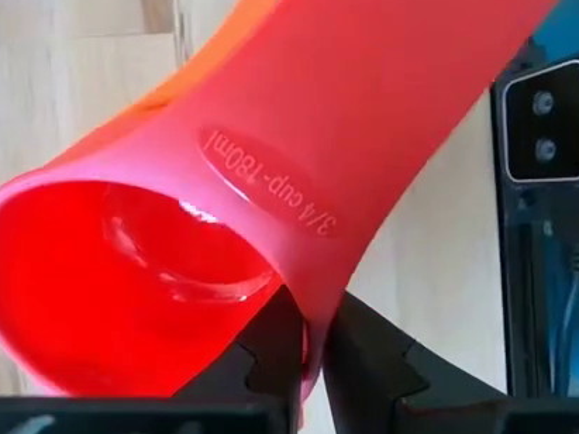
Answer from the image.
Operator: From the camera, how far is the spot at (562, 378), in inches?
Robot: The spot at (562, 378) sits about 8.5 inches away.
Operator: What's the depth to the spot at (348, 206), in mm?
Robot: That's 90 millimeters.
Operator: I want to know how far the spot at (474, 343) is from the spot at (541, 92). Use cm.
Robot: Straight line: 11.3 centimeters.
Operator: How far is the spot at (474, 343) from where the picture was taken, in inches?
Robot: Approximately 8.5 inches.
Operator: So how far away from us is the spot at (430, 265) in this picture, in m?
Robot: Roughly 0.210 meters from the viewpoint.
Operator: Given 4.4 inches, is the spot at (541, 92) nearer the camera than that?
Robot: No.
